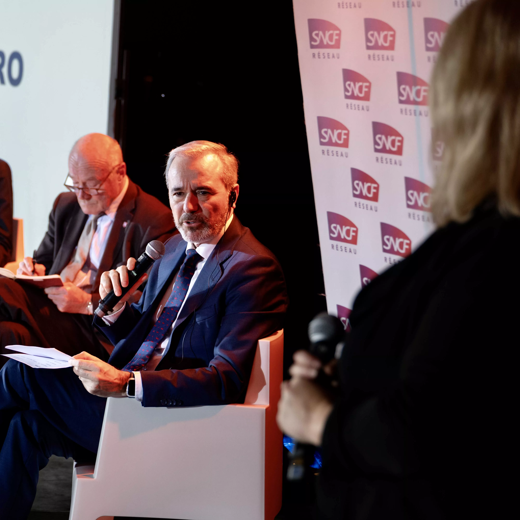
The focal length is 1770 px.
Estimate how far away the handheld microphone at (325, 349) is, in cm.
275.0
